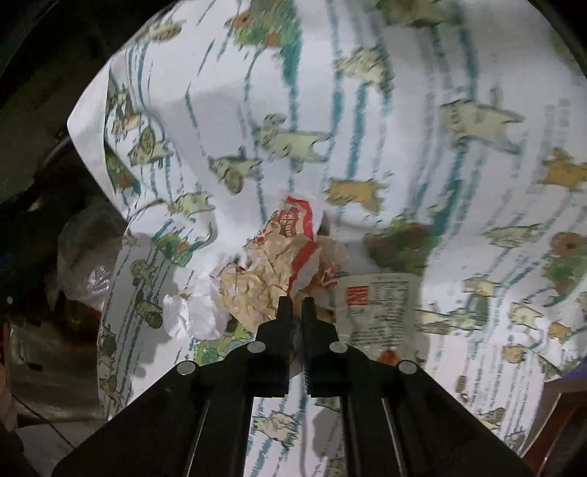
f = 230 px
camera depth of the crumpled white tissue seen at (194,312) - 18.6 centimeters
which nearer the wrapper seen at (271,264) or point (367,248) - the wrapper seen at (271,264)
deeper object, point (180,150) vs point (326,415) - point (180,150)
extra camera distance the flat printed sachet seen at (381,308) compared to point (364,137) - 4.1 centimeters
point (375,308) or point (453,210) farther away - point (375,308)
range to point (355,310) - 17.9 centimeters
